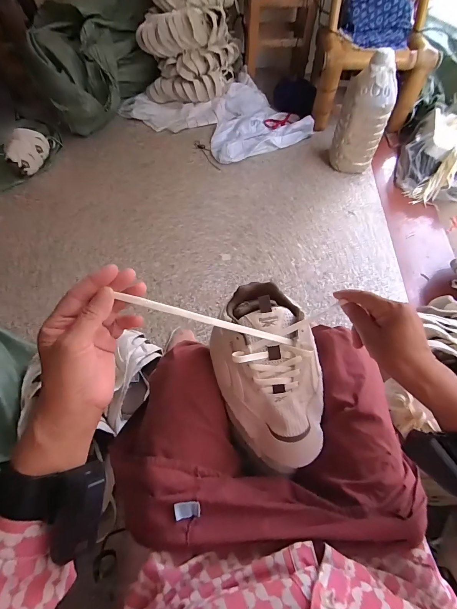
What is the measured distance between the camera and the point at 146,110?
1.521 meters

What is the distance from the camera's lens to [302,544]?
28.6cm

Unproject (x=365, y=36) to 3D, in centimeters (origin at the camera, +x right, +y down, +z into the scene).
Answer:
(63.7, -124.2, 133.4)

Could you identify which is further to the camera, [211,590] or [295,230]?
[295,230]

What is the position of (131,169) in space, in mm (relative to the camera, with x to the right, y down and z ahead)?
(-448, -621, 1328)

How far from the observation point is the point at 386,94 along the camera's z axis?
1064mm

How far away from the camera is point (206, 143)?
140.0 centimetres

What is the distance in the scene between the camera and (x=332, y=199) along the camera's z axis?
1.237 meters

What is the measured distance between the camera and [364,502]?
0.342m

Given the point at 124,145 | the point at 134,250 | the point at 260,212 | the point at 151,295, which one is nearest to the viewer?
the point at 151,295

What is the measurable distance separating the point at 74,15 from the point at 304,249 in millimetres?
1409

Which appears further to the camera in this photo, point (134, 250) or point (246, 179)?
point (246, 179)

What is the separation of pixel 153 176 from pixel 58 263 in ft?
1.865

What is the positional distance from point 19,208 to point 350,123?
4.547 ft

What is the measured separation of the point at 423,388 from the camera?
298mm

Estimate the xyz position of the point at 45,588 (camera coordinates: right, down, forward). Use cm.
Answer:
(-15.1, 23.3, 23.6)

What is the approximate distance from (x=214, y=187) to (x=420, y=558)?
1239mm

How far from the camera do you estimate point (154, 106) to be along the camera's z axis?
1533mm

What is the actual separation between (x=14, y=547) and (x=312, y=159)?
1565 millimetres

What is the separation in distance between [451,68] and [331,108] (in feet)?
1.881

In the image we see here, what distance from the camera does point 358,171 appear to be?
131.3cm

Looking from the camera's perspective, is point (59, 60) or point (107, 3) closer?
point (59, 60)

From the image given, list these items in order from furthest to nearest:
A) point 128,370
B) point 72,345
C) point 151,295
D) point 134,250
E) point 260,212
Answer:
point 260,212 > point 134,250 > point 151,295 > point 128,370 > point 72,345
